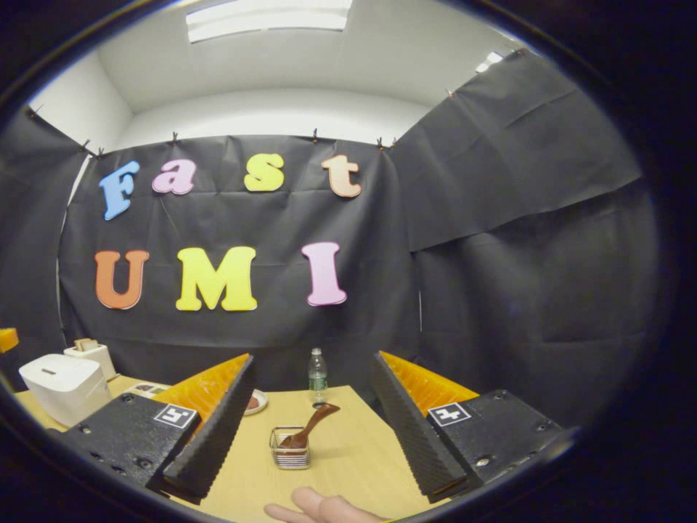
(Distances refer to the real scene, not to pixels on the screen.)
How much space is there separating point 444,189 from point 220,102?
180.4 centimetres

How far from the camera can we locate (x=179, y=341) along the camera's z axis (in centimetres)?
73.0

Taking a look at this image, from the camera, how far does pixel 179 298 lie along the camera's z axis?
77.8 centimetres

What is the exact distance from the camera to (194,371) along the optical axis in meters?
0.725

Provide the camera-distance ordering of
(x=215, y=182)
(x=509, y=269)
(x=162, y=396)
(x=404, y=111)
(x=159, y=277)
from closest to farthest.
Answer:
(x=162, y=396), (x=509, y=269), (x=159, y=277), (x=215, y=182), (x=404, y=111)

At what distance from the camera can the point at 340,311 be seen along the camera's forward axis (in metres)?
0.980

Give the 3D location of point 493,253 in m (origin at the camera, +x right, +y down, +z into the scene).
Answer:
(0.519, -0.036, 0.717)

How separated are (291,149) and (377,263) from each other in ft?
2.730

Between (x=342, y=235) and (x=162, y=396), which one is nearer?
(x=162, y=396)

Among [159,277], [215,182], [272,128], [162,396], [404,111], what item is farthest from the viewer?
[404,111]

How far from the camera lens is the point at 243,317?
2.803 ft

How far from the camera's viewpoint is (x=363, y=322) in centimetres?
99.6

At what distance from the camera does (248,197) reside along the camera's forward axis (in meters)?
0.982

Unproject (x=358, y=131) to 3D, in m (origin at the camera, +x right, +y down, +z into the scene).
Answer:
(0.104, -0.999, 1.365)

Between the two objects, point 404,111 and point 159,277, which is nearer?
point 159,277

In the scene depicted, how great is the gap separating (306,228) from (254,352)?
0.650 meters

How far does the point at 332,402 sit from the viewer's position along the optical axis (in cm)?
66.9

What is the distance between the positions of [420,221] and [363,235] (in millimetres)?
291

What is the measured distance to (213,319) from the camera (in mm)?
812

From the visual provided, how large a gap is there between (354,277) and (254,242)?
1.563ft

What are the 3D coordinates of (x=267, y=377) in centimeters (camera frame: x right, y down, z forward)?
(-31.7, 54.8, 81.8)

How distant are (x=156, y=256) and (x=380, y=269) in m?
1.020
